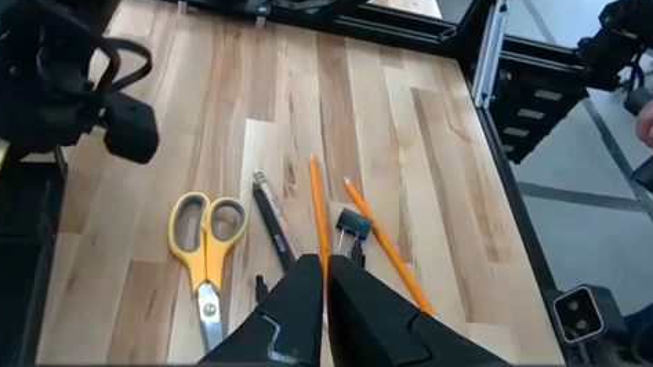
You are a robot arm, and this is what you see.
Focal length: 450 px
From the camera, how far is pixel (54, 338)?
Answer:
12.4 in.
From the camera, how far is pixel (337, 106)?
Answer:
22.7 in.
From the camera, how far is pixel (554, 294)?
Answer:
18.9 in.
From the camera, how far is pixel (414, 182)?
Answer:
20.8 in.
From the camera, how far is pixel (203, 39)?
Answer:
23.1 in.
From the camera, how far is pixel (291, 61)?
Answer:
24.1 in.
